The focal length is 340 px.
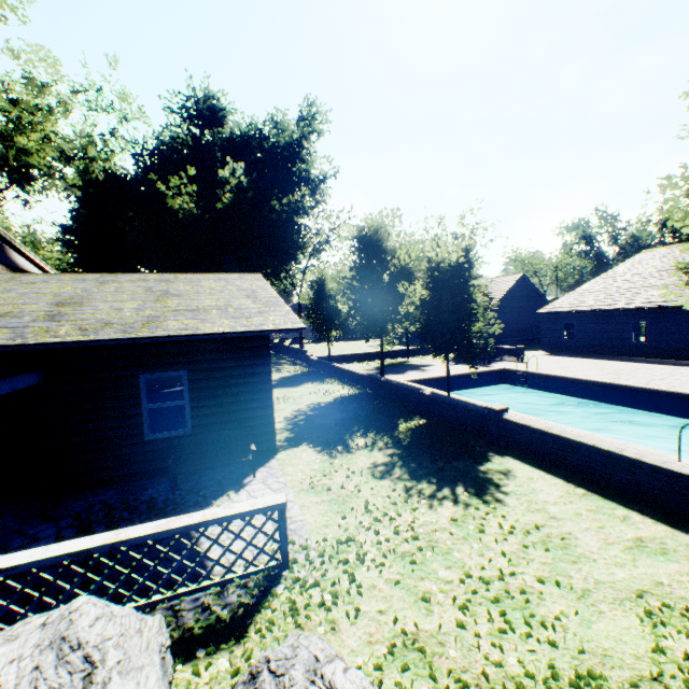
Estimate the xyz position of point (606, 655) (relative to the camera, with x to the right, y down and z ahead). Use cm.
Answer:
(272, 322, 357)

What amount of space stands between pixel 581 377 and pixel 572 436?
12.4 m

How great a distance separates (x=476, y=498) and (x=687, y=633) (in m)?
3.21

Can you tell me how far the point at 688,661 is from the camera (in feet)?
11.4

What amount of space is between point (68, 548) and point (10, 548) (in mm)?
3290

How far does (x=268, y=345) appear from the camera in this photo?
30.3 ft

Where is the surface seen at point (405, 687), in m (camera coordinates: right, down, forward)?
(0.58, 3.27, 3.29)

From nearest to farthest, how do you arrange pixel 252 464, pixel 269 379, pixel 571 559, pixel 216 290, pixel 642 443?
pixel 571 559 → pixel 252 464 → pixel 269 379 → pixel 216 290 → pixel 642 443

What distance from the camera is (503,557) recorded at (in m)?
5.07

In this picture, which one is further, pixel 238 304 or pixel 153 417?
pixel 153 417

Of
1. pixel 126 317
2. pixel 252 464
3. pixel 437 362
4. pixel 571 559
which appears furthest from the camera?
pixel 437 362

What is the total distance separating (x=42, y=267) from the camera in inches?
730

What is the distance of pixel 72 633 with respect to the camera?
8.22 feet

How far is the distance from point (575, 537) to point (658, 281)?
2692cm

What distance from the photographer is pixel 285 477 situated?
809 centimetres

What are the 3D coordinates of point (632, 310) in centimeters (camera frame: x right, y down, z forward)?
(1968, -232, 2355)

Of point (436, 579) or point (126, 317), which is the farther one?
point (126, 317)

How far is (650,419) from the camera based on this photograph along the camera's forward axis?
585 inches

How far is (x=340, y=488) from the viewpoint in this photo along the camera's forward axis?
7.39m

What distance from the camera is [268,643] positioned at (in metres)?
3.90

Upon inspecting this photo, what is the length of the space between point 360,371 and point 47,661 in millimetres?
16433

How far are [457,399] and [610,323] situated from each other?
21.4m
